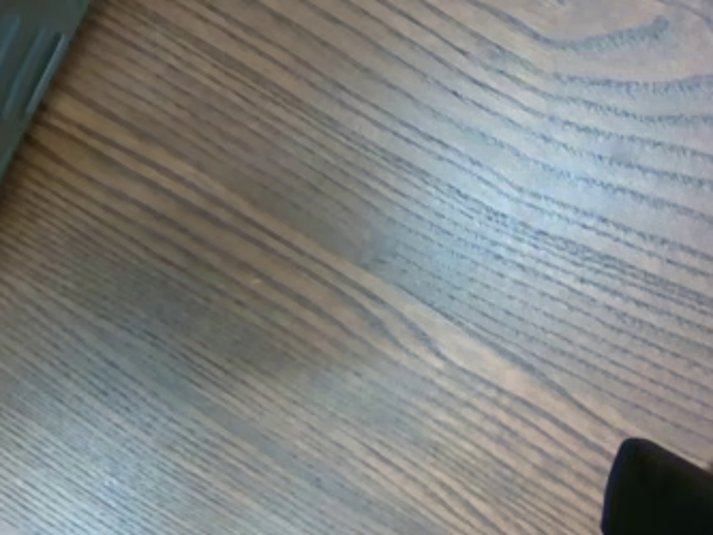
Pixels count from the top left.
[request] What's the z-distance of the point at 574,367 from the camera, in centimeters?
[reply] The depth is 26.4 cm.
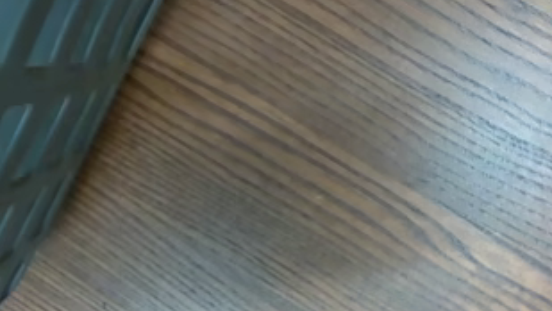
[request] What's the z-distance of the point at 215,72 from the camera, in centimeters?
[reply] The depth is 25.0 cm.
